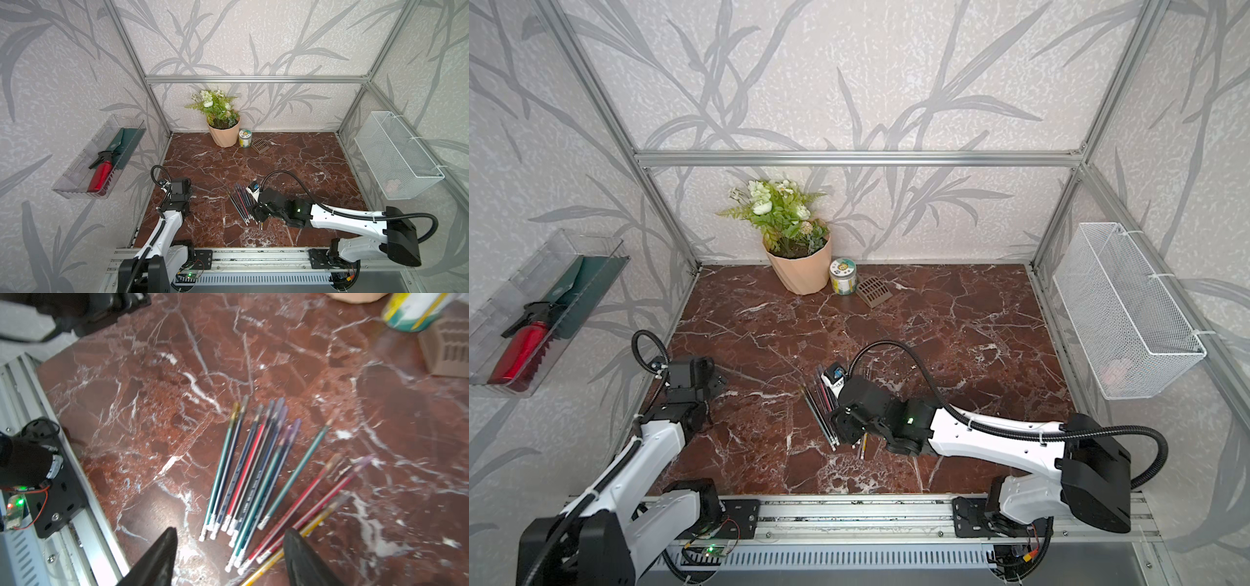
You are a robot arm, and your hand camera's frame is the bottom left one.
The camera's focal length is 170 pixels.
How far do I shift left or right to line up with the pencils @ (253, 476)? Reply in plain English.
32 mm right, approximately.
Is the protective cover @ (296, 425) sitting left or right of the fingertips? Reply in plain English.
Right, judging by the image.
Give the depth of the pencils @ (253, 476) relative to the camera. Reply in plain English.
I'd estimate 235 mm.
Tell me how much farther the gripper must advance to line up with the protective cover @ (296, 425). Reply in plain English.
Roughly 174 mm.
